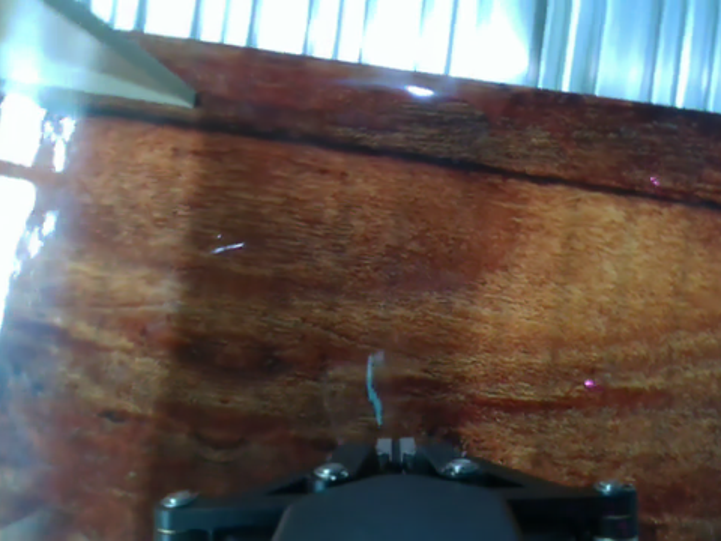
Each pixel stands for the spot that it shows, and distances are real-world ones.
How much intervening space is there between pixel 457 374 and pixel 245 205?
19.0 cm

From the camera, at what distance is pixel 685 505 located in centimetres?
45.8

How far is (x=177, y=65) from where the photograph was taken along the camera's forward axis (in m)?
0.484

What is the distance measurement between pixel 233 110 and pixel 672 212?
1.029ft

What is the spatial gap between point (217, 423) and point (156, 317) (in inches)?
3.32

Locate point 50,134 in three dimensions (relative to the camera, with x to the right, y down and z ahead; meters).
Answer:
(-0.215, -0.095, 0.491)

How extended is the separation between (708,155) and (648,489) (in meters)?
0.235

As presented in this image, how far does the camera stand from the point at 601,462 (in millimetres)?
462

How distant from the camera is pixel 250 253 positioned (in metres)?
0.481

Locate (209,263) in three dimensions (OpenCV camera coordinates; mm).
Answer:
(-105, -5, 483)

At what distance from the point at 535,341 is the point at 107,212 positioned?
0.311 meters

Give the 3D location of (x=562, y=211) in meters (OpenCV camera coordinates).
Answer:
(0.141, -0.041, 0.464)

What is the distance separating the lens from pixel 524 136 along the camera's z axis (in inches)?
18.34

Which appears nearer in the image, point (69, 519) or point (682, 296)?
point (682, 296)

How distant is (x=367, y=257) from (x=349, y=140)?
0.272ft

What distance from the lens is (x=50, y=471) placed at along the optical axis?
19.34 inches

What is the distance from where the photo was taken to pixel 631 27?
46.2 centimetres

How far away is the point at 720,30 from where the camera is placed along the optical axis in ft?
1.499

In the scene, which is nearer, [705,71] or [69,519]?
[705,71]

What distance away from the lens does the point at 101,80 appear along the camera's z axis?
1.440 feet
